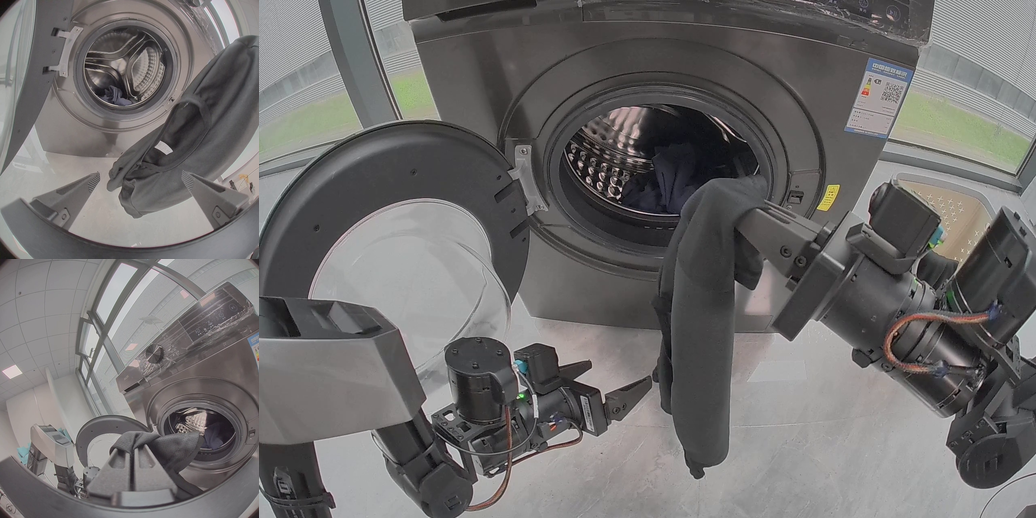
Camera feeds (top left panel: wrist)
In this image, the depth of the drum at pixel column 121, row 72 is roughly 45.4 cm.
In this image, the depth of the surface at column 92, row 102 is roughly 26.1 cm.
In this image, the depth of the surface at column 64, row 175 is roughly 33.8 cm.
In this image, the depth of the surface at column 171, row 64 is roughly 22.4 cm.
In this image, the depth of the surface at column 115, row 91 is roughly 36.6 cm.
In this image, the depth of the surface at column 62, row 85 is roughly 20.2 cm.
